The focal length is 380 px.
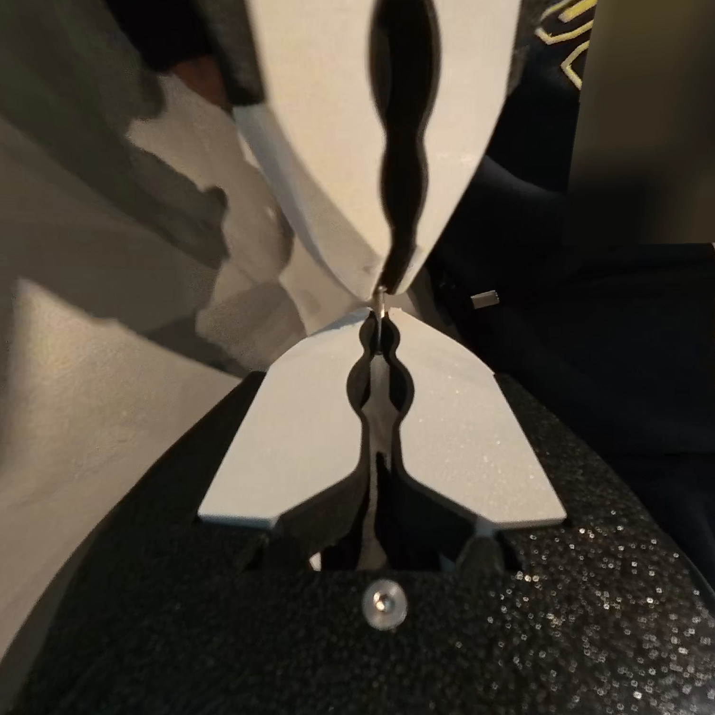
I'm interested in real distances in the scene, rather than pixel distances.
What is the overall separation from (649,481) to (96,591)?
251mm

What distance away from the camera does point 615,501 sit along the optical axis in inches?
2.58

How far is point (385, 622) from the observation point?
5.5 cm

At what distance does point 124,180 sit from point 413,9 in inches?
3.36

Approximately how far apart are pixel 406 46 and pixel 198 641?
0.369 feet

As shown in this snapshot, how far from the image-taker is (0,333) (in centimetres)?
8.2

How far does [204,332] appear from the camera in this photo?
0.12m

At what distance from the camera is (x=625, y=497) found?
0.216ft

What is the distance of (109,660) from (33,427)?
0.05 metres

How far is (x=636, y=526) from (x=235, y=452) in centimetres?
7.2

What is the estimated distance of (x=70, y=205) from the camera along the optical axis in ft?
0.32

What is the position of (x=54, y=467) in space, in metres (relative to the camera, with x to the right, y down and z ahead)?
(-0.061, 0.022, 0.083)

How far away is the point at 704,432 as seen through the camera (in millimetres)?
191

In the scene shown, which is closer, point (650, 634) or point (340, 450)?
point (650, 634)

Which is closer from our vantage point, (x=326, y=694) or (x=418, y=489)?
(x=326, y=694)

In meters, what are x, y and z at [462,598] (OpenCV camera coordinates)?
(0.014, 0.032, 0.051)

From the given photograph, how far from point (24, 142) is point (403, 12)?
9.1 cm

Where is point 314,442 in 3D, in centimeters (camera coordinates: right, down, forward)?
(-0.8, 1.7, 7.9)

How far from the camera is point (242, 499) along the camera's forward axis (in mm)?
69

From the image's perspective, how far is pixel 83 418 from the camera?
0.292 ft
